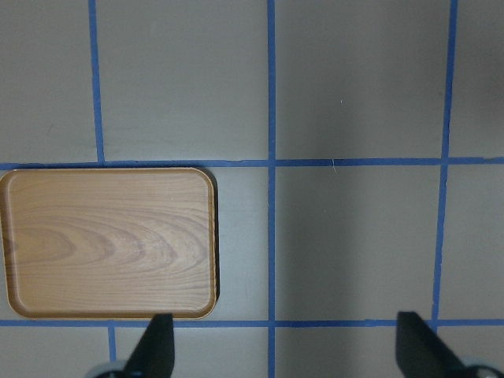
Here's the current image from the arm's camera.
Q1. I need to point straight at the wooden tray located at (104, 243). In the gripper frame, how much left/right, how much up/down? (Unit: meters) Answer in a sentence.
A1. To center the wooden tray located at (104, 243) on the tool axis, the gripper moves 0.232 meters left and 0.060 meters down.

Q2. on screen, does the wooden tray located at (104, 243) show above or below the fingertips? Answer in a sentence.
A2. In the picture, the wooden tray located at (104, 243) is above the fingertips.

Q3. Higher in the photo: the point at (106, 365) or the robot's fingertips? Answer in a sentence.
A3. In the photo, the robot's fingertips appear higher than the point at (106, 365).

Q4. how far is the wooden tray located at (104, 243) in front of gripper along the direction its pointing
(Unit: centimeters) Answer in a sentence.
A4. Depth-wise, along the approach, the wooden tray located at (104, 243) lies in front of the fingers by 36.9 centimeters.

